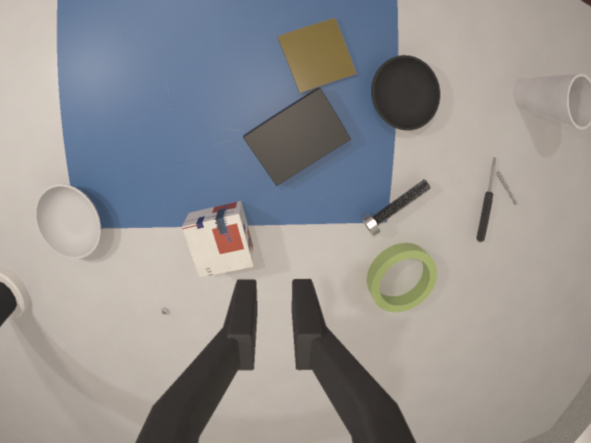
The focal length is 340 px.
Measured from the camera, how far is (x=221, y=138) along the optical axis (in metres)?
0.372

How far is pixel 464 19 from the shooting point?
34.3 cm

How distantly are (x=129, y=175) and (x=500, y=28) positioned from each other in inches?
20.66

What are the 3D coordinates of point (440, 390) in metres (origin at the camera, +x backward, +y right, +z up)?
(-0.590, 0.303, -0.343)

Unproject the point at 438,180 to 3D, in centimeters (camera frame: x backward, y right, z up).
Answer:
(-41.9, 18.9, 5.4)

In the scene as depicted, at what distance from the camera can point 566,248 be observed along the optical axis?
1.632ft

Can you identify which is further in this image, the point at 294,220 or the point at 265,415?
the point at 265,415

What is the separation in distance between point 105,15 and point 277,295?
425 mm

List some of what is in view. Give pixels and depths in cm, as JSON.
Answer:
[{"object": "screwdriver", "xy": [486, 209], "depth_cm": 43.0}, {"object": "tile", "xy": [317, 54], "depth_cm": 34.2}, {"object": "bowl", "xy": [405, 92], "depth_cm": 36.9}, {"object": "box", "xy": [296, 137], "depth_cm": 35.9}, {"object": "bolt", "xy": [393, 207], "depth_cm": 40.4}]

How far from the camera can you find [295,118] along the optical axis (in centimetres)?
35.2

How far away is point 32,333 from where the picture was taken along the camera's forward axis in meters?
0.448

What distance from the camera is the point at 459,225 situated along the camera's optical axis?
17.65 inches

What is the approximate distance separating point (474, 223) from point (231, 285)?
35.8cm

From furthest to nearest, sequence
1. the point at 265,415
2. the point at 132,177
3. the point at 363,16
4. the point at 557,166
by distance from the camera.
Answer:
the point at 265,415 > the point at 557,166 > the point at 132,177 > the point at 363,16

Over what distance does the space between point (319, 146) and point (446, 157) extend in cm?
17.7

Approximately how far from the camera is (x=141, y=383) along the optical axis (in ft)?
1.653

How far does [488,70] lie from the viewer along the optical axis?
0.370 m

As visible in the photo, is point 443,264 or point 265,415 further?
point 265,415
